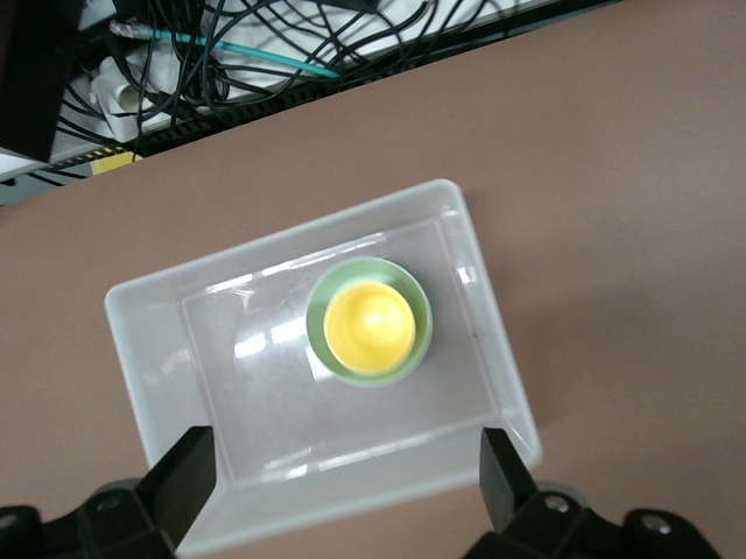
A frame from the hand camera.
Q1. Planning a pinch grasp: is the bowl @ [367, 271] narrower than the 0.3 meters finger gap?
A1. Yes

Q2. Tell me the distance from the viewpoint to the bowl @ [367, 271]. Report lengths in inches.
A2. About 17.4 inches

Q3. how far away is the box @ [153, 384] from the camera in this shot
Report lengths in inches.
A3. About 17.0 inches

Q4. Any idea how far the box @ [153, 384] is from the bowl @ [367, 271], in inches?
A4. About 9.2 inches

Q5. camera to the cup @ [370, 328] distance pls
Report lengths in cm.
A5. About 39.5 centimeters

